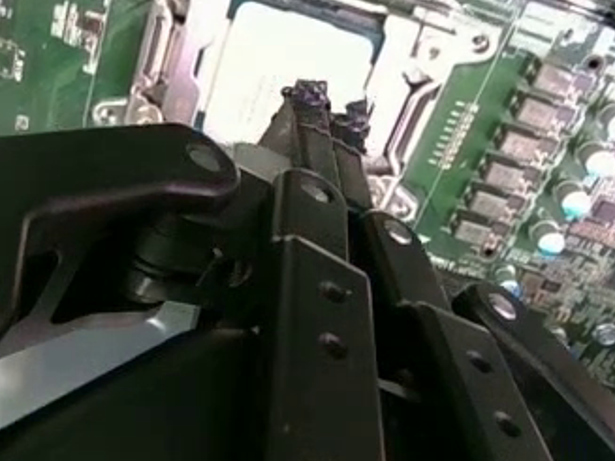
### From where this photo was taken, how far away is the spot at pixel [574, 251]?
241 millimetres

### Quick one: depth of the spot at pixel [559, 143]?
221 millimetres

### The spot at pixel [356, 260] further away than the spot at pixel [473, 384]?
yes

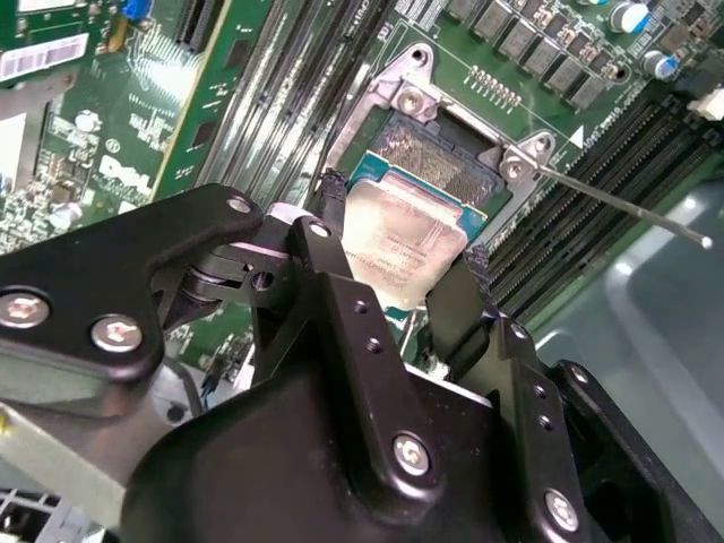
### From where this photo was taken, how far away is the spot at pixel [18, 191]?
185 millimetres

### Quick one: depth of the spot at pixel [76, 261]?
69 millimetres

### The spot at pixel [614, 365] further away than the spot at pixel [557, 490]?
yes

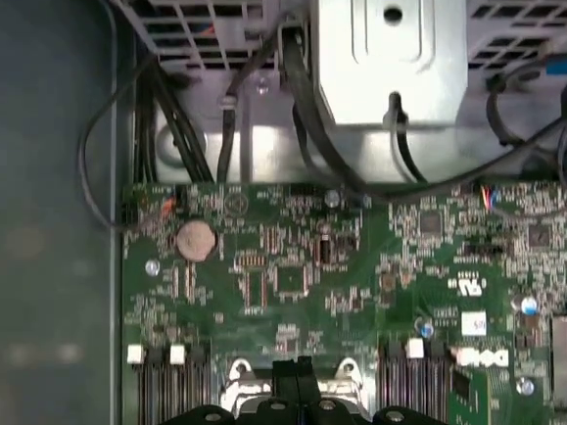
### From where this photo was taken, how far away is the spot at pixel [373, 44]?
125 millimetres

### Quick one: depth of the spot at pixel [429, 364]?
199 millimetres

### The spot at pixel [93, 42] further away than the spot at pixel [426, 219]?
no

